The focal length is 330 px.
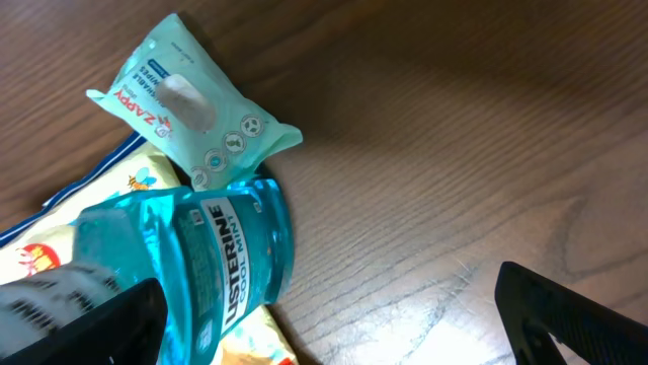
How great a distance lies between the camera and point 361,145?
22.7cm

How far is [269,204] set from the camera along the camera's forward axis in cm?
21.2

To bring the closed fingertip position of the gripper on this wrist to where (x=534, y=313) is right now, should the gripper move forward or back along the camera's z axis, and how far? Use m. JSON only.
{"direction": "back", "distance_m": 0.017}

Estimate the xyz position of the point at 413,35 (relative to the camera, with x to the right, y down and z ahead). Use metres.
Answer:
(0.064, -0.100, 0.227)

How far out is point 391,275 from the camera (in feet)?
0.73

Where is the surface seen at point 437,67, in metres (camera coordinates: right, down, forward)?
(0.080, -0.078, 0.225)

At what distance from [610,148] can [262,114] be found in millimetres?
228

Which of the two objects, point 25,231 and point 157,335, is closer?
point 157,335

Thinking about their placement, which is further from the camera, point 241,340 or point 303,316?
point 303,316

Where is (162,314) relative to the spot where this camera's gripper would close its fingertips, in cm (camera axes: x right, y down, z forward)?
(-4.6, 0.4, 0.0)

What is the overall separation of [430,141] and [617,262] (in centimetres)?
14.2

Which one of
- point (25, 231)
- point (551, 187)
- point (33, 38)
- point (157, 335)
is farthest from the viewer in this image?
point (33, 38)

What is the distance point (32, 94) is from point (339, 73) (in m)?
0.23

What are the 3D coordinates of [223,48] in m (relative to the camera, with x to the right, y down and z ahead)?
(-0.071, -0.096, 0.238)

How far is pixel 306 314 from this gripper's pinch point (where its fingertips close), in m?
0.14

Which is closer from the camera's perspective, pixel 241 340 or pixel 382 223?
pixel 241 340

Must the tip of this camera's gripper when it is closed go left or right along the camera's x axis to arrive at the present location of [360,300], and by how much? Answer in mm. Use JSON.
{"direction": "right", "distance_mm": 27}

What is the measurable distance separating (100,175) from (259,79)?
125mm

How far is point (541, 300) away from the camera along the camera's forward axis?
7.5cm

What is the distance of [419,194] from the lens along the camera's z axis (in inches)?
8.78

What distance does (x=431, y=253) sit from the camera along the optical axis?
0.724ft

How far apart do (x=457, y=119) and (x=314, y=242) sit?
0.13 metres

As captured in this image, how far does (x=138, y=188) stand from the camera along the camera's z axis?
0.21 metres

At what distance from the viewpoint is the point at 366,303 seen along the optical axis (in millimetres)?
223

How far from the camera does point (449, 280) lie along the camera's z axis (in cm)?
21.9

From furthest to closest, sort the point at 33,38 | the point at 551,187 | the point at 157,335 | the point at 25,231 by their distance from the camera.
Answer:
the point at 33,38, the point at 551,187, the point at 25,231, the point at 157,335
